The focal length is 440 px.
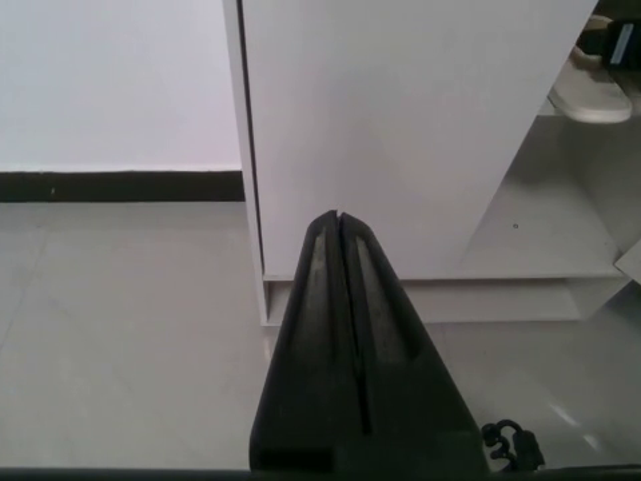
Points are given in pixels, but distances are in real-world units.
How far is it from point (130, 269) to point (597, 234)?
2.271 feet

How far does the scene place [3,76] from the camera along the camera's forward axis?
1.939 feet

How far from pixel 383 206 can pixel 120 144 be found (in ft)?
1.54

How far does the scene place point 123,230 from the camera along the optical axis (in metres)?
0.73

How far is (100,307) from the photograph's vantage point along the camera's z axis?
0.65 meters

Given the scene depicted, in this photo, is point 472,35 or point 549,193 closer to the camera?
point 472,35

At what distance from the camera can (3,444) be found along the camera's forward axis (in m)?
0.53

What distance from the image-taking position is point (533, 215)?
2.042 ft

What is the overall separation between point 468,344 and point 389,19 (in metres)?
0.50

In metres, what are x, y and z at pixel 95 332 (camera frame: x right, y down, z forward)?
(-0.332, 0.135, 0.623)

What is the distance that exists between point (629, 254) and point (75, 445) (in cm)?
73.5

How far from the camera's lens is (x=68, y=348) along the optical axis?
0.61 meters

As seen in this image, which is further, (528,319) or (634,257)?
(528,319)

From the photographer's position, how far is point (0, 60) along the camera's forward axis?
1.881 ft

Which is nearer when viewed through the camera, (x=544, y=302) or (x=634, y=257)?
(x=634, y=257)

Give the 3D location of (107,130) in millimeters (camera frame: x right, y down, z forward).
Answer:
(-334, -172, 667)

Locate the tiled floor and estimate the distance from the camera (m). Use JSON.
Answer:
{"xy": [51, 321], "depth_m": 0.629}

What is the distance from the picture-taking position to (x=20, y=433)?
1.755ft
